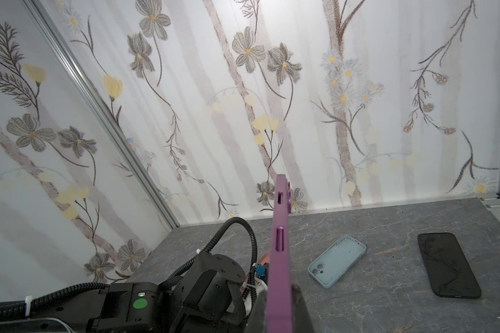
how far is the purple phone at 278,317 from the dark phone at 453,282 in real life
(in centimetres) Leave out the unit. 49.9
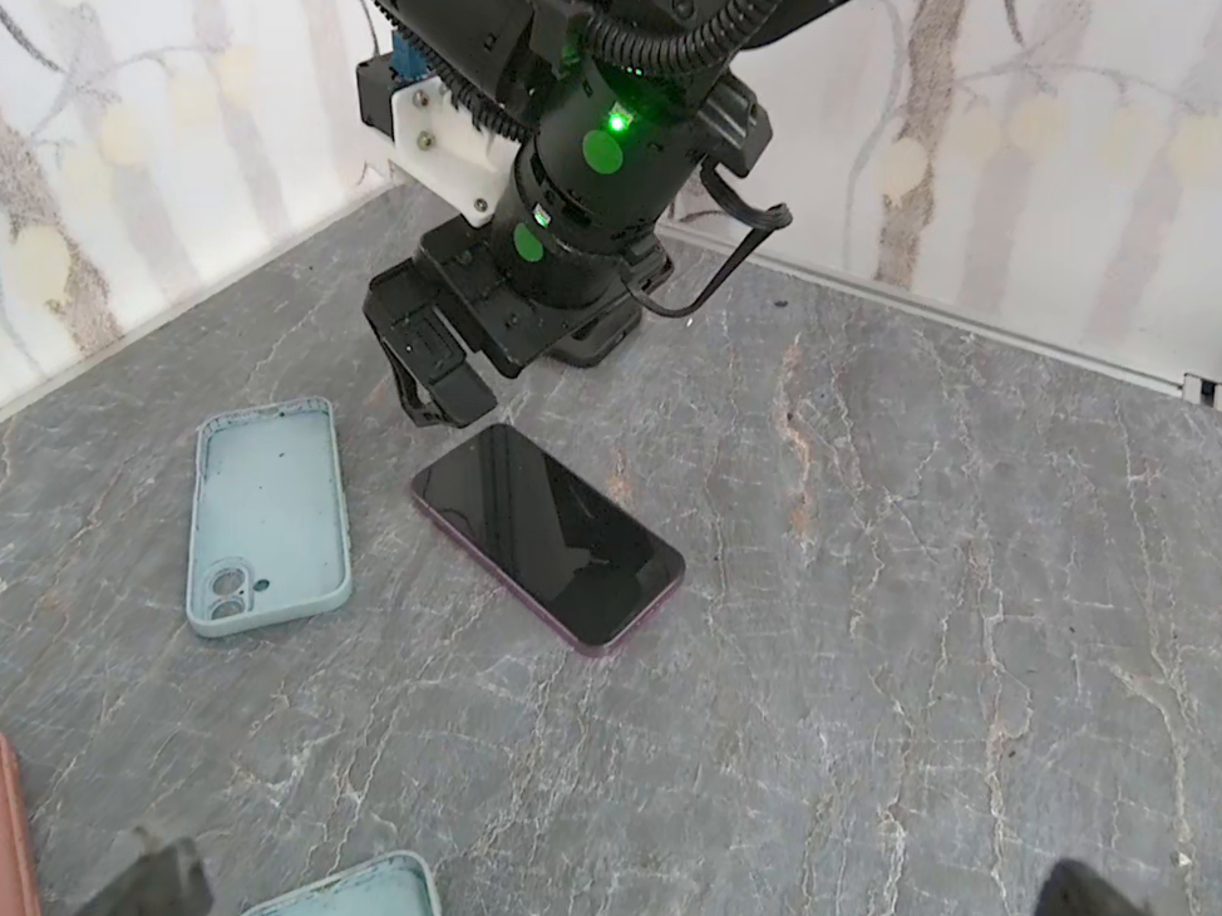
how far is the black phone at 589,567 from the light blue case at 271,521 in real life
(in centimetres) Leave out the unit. 17.1
